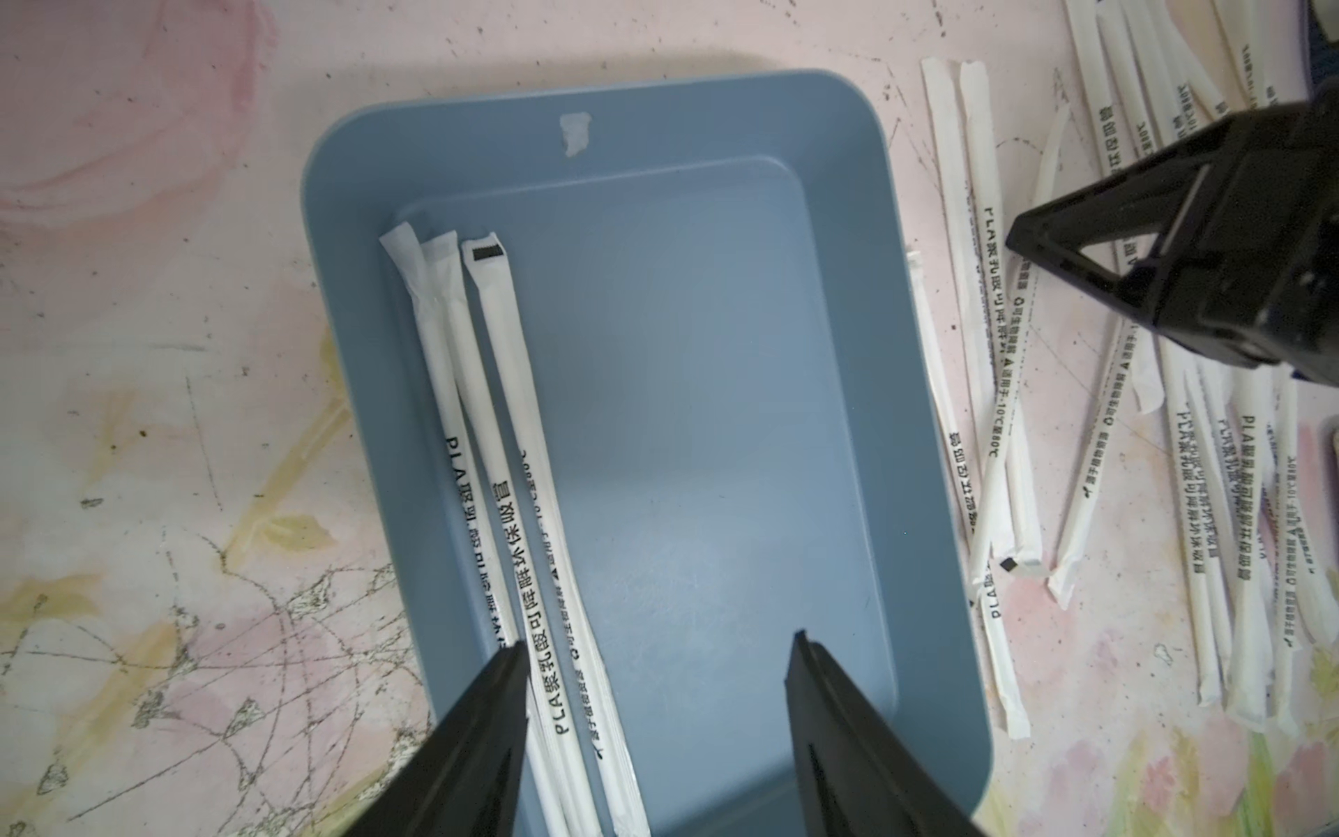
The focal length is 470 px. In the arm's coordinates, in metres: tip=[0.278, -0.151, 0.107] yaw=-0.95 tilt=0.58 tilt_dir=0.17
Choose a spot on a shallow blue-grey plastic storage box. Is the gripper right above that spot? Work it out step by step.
Shallow blue-grey plastic storage box: pixel (704, 245)
Where the gripper would land: (601, 562)
Error right in the image ≈ 0.041 m
Error up in the image ≈ 0.116 m
Image right, in the arm's axes = (cos(yaw), sin(yaw)) = (cos(-0.95), sin(-0.95)) = (0.582, -0.813)
Image up, in the arm's axes = (-sin(yaw), cos(yaw)) = (0.813, 0.582)
Move = error right × image right + error up × image up = 0.041 × (0.582, -0.813) + 0.116 × (0.813, 0.582) = (0.118, 0.034) m
New position = tip + move = (0.278, -0.151) + (0.118, 0.034) = (0.396, -0.117) m
Length of the move = √(0.118² + 0.034²) = 0.123 m
Lined up (within 0.02 m)? 0.123 ≥ 0.02, so no
